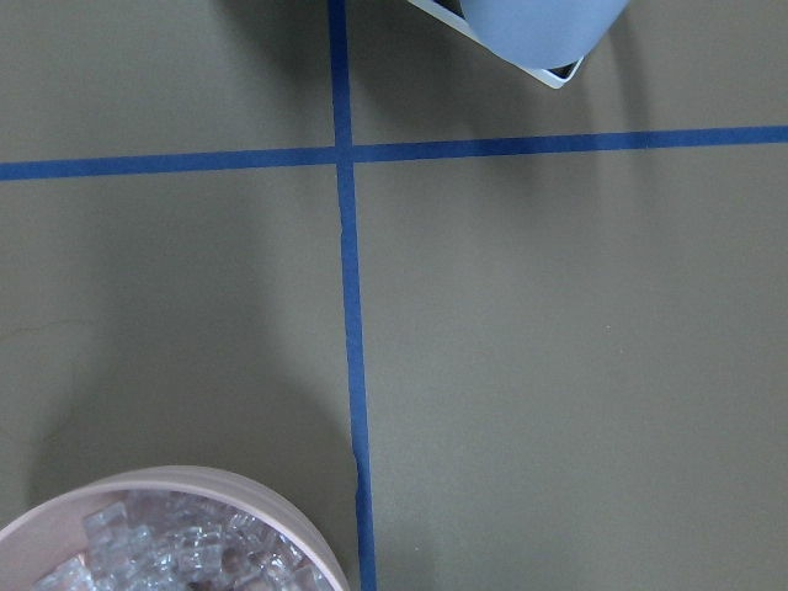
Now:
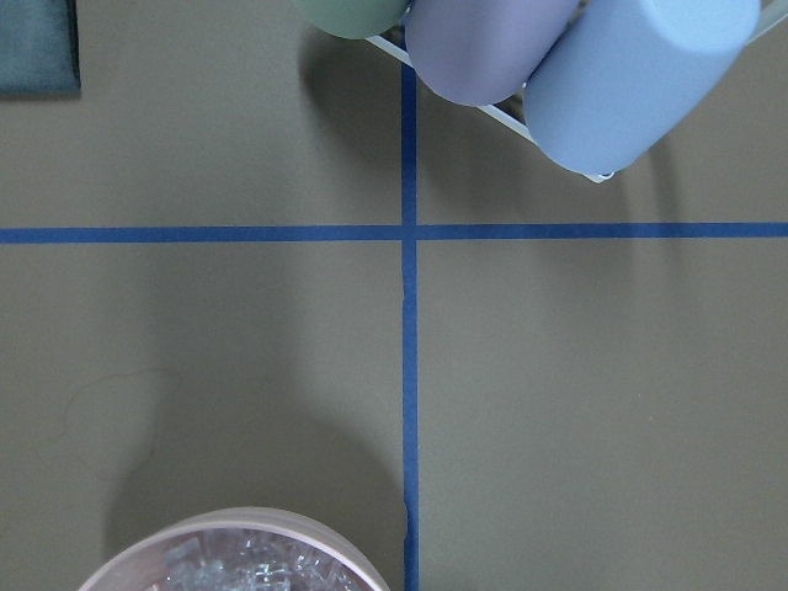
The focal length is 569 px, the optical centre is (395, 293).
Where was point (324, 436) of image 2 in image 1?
[261, 386]
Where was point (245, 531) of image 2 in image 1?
[172, 493]
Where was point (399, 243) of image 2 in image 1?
[334, 167]
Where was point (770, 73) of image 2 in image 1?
out of view
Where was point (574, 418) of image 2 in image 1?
[537, 355]
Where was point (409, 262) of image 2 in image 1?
[346, 189]
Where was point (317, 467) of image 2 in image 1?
[255, 420]
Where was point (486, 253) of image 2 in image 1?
[433, 174]
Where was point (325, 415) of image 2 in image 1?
[261, 363]
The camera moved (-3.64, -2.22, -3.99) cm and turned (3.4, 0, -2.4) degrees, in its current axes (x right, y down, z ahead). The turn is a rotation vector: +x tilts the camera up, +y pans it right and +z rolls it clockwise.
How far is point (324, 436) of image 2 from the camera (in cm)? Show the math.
Same point in image 1: (261, 386)
Lens distortion: small
Corrected for the turn = (261, 386) rotated by (-3.4, 0, 2.4) degrees = (255, 415)
Shift in x = 255 − 324 = -69 px
Pixels from centre = 255 − 395 = -140 px
Depth = (focal length × move right − pixels from centre × move ahead) / shift = (569 × (-3.64) − (-140) × (-3.99)) / (-69) = (-2071.16 − 558.6) / (-69) = -2629.76 / (-69) = 38.1 cm
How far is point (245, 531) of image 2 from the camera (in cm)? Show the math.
Same point in image 1: (172, 493)
Lens distortion: small
Corrected for the turn = (172, 493) rotated by (-3.4, 0, 2.4) degrees = (158, 522)
Shift in x = 158 − 245 = -87 px
Pixels from centre = 158 − 395 = -237 px
Depth = (focal length × move right − pixels from centre × move ahead) / shift = (569 × (-3.64) − (-237) × (-3.99)) / (-87) = (-2071.16 − 945.63) / (-87) = -3016.79 / (-87) = 34.7 cm
